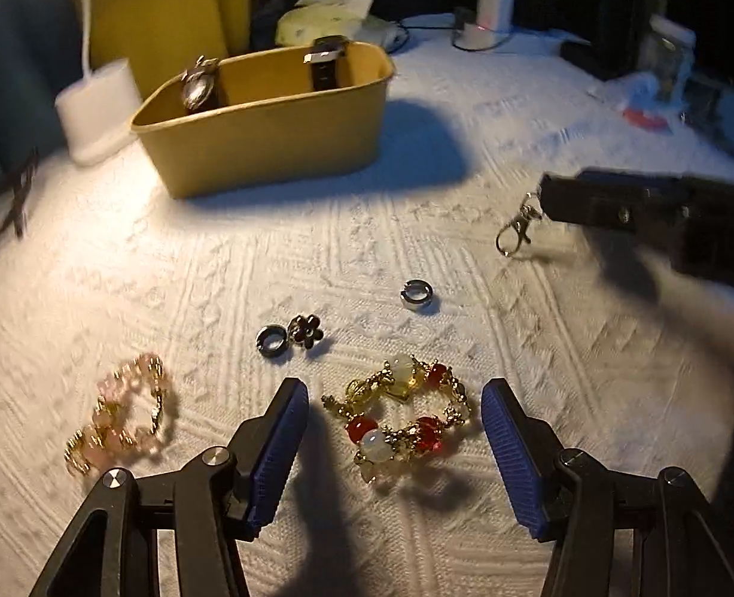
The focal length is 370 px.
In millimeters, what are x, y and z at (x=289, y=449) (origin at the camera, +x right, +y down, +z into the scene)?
(-22, 43, 97)

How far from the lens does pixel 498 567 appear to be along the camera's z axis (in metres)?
0.087

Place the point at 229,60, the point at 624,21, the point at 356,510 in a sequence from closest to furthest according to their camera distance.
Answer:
the point at 356,510 < the point at 229,60 < the point at 624,21

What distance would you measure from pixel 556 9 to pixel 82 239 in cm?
63.0

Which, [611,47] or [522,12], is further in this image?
[522,12]

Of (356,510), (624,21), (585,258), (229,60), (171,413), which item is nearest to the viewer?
(356,510)

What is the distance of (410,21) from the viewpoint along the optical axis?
485 mm

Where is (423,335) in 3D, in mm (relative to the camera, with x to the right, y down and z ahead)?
(22, 14, 141)

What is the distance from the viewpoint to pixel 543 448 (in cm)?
7.7

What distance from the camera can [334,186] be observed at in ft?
0.665

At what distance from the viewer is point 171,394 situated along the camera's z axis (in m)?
0.128

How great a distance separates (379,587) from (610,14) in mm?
595

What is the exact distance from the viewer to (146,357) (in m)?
0.131

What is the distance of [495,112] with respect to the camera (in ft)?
0.837

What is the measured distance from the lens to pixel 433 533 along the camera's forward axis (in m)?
0.097

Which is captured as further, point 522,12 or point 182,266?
point 522,12

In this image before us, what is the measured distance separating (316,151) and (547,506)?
7.59 inches

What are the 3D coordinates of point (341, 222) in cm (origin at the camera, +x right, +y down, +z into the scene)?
(-1.3, -3.8, 18.3)

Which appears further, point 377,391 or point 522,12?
point 522,12

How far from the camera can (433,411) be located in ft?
0.399

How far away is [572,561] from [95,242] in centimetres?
26.8

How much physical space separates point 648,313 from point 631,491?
0.369ft

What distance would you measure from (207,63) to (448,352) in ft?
0.707
